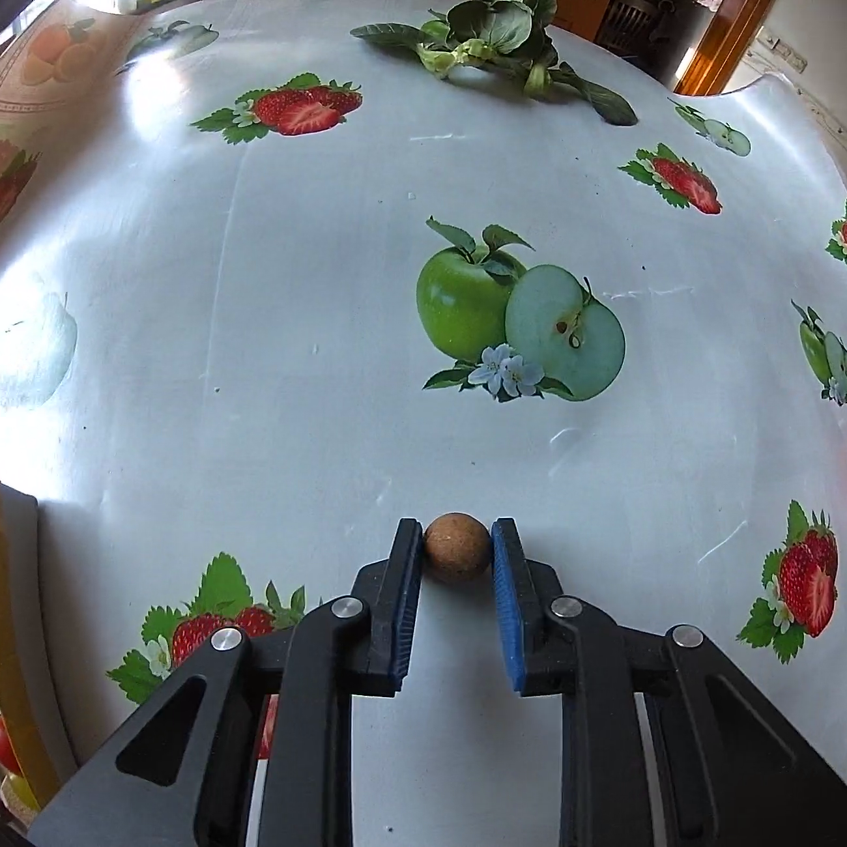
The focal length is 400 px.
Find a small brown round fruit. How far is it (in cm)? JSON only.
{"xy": [459, 548], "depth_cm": 10.9}
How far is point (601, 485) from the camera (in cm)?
14.2
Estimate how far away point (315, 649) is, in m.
0.06
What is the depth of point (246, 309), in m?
0.14
